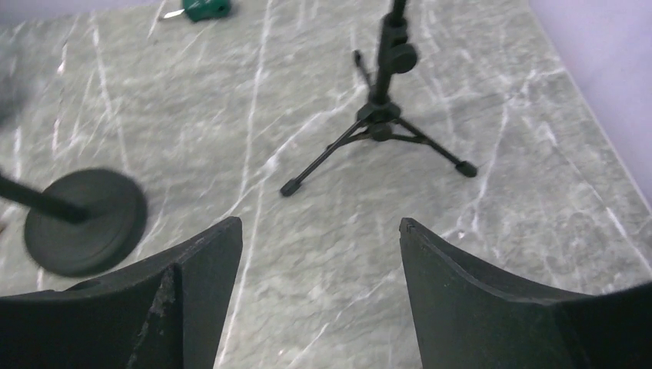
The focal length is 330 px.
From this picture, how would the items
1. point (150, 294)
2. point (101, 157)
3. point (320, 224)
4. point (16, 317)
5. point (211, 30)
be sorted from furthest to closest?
point (211, 30) > point (101, 157) > point (320, 224) > point (150, 294) > point (16, 317)

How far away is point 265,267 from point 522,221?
0.843ft

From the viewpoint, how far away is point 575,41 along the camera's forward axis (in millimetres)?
427

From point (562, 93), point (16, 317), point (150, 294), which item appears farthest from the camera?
point (562, 93)

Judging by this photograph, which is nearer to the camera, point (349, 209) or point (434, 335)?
point (434, 335)

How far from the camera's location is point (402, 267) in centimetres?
31.4

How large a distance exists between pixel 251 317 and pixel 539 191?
1.021 ft

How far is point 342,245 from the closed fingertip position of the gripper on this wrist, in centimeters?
17.8

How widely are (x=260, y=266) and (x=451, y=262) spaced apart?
9.86 inches

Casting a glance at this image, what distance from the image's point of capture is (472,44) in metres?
0.417

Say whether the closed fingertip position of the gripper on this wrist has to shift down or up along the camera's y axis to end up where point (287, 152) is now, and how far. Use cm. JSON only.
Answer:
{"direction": "up", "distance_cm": 5.1}

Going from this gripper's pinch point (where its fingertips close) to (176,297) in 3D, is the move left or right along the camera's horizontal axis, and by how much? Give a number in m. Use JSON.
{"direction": "left", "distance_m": 0.036}

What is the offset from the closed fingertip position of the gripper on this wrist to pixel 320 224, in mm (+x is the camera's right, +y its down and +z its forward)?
(-6, 22, 181)

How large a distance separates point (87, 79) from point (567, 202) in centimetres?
55.8

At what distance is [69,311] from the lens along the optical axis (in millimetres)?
54

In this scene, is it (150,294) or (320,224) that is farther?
(320,224)

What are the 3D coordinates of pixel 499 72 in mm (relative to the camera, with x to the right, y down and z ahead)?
(203, -134, 401)

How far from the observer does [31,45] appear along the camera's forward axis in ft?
1.362

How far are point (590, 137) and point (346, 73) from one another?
285 mm

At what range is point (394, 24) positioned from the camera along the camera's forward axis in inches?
8.59

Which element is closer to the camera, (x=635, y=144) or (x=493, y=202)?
(x=493, y=202)

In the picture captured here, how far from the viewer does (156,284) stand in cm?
7.9

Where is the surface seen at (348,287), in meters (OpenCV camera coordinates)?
(0.015, 0.096, 0.307)

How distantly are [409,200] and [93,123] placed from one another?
360 mm

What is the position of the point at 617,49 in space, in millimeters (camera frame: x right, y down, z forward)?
(328, -153, 378)

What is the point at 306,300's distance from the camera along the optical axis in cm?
30.3

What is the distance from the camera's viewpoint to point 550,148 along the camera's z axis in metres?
0.363
